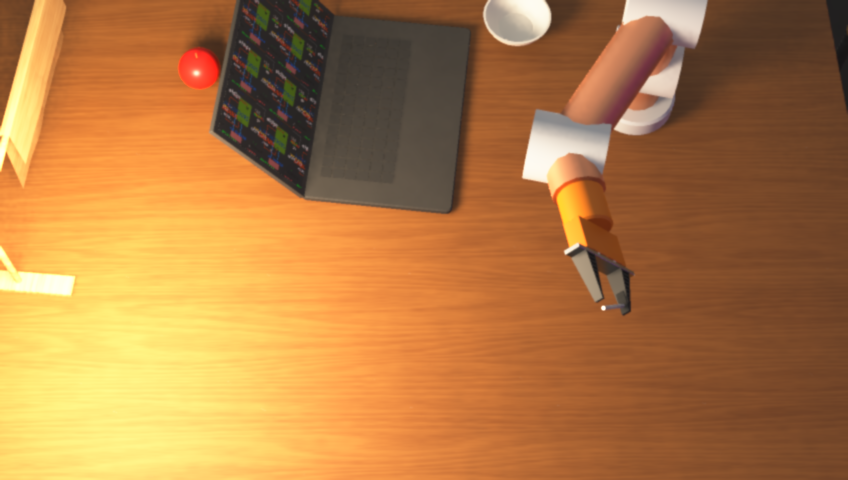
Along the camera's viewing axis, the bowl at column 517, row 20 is 2.1 meters out.
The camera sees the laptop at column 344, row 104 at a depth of 2.0 meters.
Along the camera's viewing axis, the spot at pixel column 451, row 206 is 2.0 meters out.
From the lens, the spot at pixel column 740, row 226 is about 2.0 meters away.
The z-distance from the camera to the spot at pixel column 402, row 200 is 2.0 meters.
